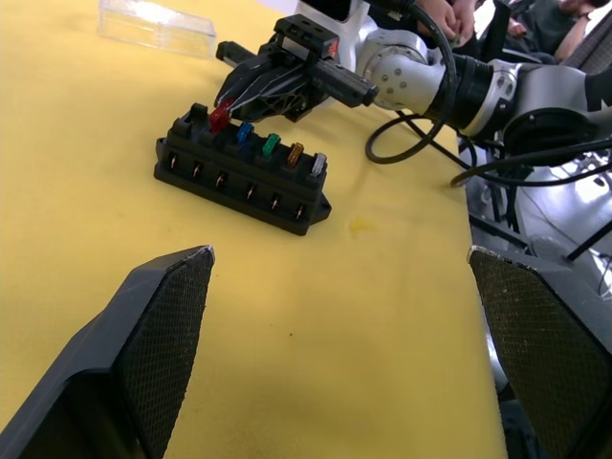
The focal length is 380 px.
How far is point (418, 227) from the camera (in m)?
0.28
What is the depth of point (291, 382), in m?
0.16
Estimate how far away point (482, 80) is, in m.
0.32
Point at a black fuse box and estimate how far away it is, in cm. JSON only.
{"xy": [255, 184], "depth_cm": 21.7}
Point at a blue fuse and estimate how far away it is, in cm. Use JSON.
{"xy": [245, 129], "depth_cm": 22.2}
